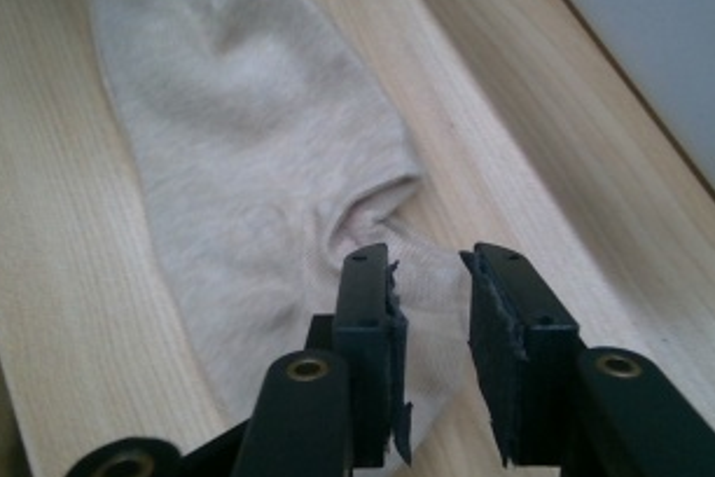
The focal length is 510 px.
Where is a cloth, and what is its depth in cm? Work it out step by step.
Location: (265, 129)
Edge pixels: (154, 249), (413, 147)
Apparent size = sqrt((413 - 154)**2 + (249 - 147)**2) = 278 px
Physical size ~ 8.9 cm
Distance from the camera = focal length * physical size / apparent size = 510 * 8.9 / 278 = 16.3 cm
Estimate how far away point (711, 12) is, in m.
0.126
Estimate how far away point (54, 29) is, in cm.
18.6
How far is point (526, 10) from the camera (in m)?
0.182
